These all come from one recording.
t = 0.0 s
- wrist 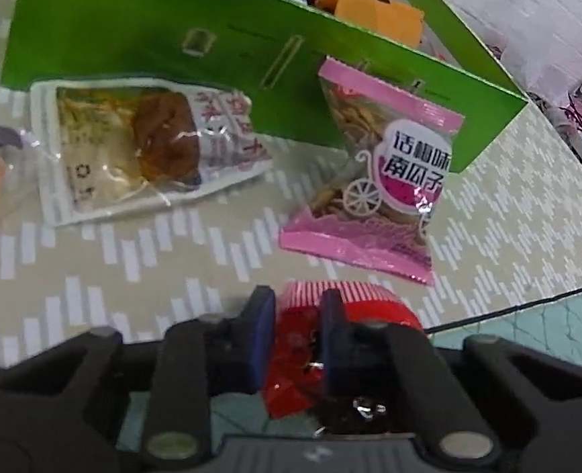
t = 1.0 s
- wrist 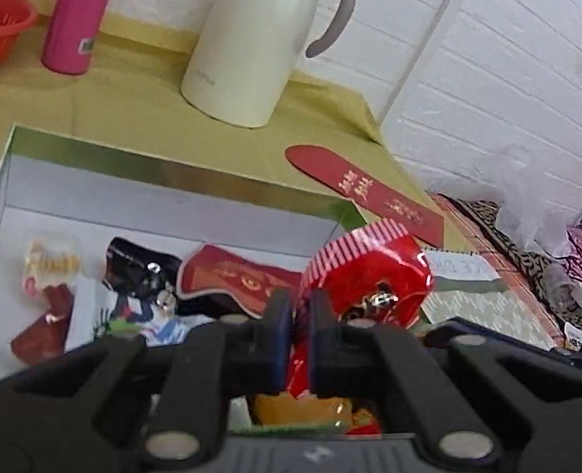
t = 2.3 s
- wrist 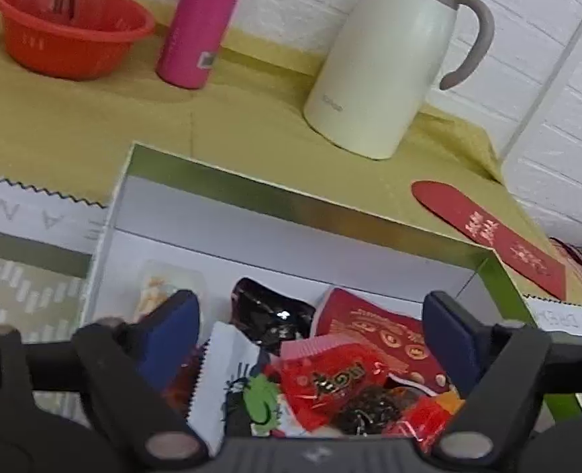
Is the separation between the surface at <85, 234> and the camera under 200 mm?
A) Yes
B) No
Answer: B
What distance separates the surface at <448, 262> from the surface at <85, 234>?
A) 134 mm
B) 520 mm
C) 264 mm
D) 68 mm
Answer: C
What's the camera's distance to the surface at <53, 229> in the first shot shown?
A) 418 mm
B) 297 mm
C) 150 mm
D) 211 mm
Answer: C
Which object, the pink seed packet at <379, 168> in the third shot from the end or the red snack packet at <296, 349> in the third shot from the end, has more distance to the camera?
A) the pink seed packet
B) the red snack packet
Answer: A
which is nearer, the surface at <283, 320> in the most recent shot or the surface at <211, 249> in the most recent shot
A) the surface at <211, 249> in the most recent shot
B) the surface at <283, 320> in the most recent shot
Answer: B
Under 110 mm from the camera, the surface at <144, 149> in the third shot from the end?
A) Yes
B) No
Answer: B
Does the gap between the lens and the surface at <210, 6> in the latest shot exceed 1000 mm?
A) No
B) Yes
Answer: A
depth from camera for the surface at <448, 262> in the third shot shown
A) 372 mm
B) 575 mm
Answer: A
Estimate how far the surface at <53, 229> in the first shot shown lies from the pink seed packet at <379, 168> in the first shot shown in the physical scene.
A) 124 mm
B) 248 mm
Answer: A
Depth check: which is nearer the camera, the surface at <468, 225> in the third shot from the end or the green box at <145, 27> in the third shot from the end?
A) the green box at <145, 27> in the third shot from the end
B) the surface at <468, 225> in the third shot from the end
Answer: A
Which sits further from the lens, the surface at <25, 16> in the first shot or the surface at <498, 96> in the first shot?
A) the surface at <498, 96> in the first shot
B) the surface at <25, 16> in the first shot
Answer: A
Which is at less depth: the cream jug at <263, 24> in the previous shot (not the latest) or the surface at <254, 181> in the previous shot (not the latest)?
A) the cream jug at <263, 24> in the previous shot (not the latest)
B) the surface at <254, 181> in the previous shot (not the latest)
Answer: B
